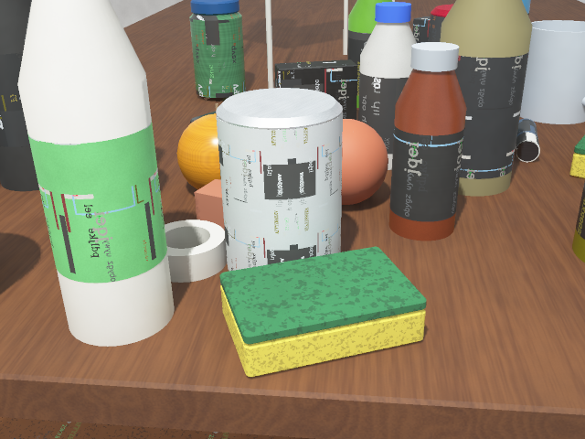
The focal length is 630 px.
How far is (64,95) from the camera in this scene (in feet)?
0.920

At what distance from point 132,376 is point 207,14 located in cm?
52.9

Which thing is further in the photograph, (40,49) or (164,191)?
(164,191)

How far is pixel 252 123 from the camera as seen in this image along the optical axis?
339 millimetres

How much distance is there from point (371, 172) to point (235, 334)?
0.188 meters

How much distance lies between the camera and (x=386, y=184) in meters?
0.536

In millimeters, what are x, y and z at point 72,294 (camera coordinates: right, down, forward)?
(-116, 39, 331)

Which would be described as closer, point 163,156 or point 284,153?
point 284,153

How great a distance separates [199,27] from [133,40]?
491mm

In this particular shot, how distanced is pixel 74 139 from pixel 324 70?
0.391m

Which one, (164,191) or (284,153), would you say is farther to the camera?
(164,191)

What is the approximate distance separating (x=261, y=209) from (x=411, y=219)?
0.128 meters

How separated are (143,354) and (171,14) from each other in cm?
131.3

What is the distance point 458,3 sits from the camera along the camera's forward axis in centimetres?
47.3

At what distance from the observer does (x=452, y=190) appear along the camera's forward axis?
432mm

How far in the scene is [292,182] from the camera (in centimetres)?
35.0

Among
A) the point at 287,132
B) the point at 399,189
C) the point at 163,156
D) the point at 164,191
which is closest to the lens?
the point at 287,132

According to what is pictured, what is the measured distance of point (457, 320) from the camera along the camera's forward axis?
35.6 centimetres

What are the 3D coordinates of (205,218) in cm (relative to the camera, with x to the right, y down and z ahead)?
(-6.4, -0.1, 46.3)

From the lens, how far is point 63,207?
12.06 inches

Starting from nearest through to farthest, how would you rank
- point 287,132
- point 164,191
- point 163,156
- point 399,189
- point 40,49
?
point 40,49
point 287,132
point 399,189
point 164,191
point 163,156

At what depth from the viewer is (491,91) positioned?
0.472 metres

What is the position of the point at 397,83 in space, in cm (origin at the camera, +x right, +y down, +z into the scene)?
(8.8, -11.5, 53.2)
